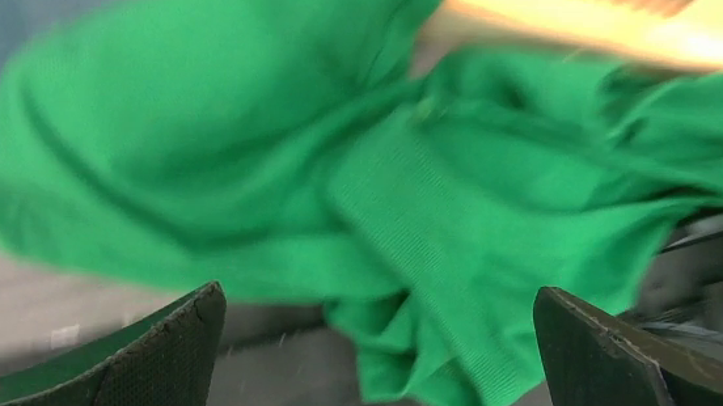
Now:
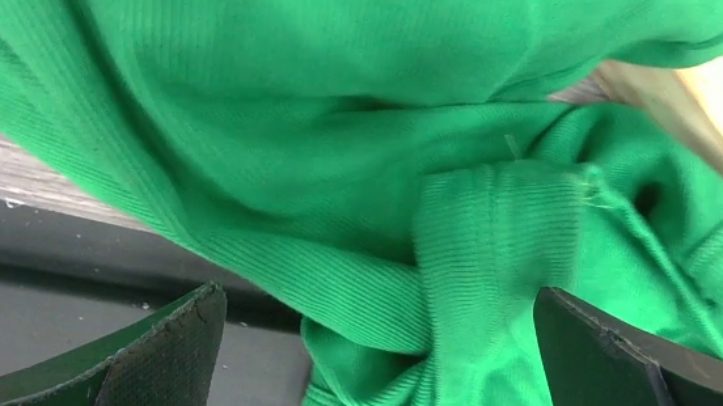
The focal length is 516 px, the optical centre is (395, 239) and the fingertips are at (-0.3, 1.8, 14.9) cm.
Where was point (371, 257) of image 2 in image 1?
[328, 232]
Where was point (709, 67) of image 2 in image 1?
out of view
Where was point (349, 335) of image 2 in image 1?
[344, 294]
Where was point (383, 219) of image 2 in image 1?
[320, 203]
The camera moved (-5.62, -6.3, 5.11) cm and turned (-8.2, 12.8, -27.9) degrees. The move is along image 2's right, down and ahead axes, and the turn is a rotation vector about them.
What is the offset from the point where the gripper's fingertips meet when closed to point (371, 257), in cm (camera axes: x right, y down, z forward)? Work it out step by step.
In image 1: (328, 232)
Lens distortion: small
With the camera's turn undone = (328, 232) rotated by (8.2, -12.8, 27.9) degrees = (238, 96)
Shift in y = 96 - 257 = -161 px
Pixels from centre = 96 - 239 = -143 px
Depth = (focal length · move down - pixels from centre · move ahead) / shift = (516 · (-6.3) - (-143) · 5.11) / (-161) = (-3250.8 - (-730.73)) / (-161) = -2520.07 / (-161) = 15.7 cm
Right of the camera = (x - centre x) · depth / focal length = (371 - 395) · 15.7 / 516 = -0.7 cm
Down from the camera = (y - centre y) · depth / focal length = (257 - 239) · 15.7 / 516 = 0.5 cm
From the fingertips = (right, down, depth) - fingertips = (-0.7, 0.5, 15.7) - (-0.3, 1.8, 14.9) = (-0.4, -1.3, 0.8) cm
If I closed now, would that point be between the fingertips? maybe
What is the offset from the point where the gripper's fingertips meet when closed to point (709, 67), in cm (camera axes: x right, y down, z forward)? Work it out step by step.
In image 1: out of view, so can't triangulate
Estimated depth ≈ 15.9 cm
Right of the camera ≈ 9.8 cm
Down from the camera ≈ -5.4 cm
From the fingertips = (right, down, depth) - fingertips = (9.8, -5.4, 15.9) - (-0.3, 1.8, 14.9) = (10.1, -7.2, 1.0) cm
If I closed now, would that point be between the fingertips? no
